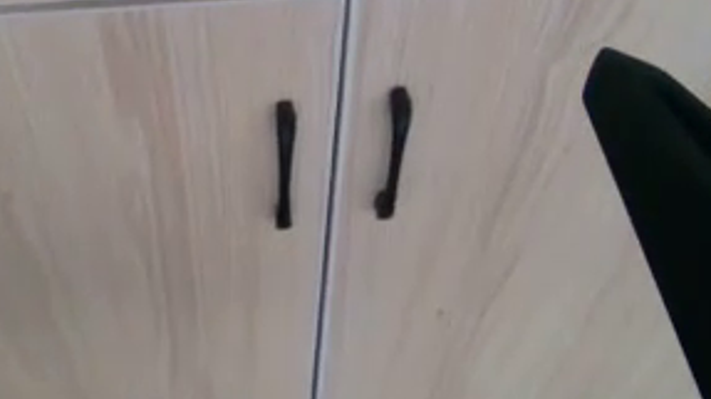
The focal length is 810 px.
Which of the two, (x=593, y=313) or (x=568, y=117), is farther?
(x=593, y=313)

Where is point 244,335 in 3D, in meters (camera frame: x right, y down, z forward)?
(-0.107, 0.127, 0.776)

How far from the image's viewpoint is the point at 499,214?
2.402 feet

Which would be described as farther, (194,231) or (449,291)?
(449,291)

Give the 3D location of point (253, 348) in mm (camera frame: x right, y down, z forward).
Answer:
(-100, 142, 799)

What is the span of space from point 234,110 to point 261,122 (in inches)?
0.87

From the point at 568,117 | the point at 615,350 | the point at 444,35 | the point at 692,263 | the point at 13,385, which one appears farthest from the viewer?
the point at 615,350

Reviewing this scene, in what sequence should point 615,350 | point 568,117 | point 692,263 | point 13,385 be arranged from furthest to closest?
point 615,350 > point 13,385 > point 568,117 > point 692,263

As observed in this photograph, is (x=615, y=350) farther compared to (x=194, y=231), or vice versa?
(x=615, y=350)

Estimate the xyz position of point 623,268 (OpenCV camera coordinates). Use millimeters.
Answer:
(243, 62, 826)

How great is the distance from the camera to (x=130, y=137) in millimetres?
549

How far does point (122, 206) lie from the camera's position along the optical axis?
0.603 m

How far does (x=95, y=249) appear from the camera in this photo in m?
0.634

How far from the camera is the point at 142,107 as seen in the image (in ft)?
1.730

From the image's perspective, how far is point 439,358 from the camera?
2.964ft

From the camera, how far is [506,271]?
2.665 ft

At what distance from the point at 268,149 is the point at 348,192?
9.5 centimetres

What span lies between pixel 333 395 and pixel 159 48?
0.543 metres

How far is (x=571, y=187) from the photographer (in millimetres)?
715

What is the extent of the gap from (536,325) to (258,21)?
0.515 meters

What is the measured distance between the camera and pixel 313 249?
69.9 cm

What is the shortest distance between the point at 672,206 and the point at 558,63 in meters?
0.484

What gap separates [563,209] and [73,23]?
1.503 feet
